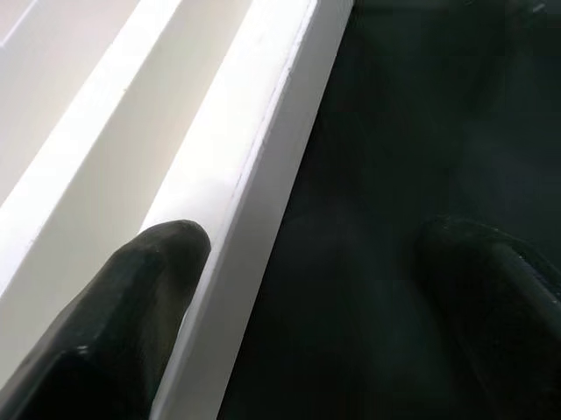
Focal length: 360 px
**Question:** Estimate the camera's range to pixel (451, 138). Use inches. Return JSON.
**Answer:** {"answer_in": 4.6}

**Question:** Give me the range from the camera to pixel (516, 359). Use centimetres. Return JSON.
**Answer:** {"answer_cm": 6.3}

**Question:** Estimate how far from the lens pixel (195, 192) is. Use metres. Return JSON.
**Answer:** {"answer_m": 0.116}

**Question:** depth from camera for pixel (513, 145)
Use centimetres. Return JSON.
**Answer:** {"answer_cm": 11.1}

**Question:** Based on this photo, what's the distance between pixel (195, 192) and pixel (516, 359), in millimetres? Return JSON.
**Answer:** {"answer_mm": 94}

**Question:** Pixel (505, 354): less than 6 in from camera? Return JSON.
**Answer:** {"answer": true}

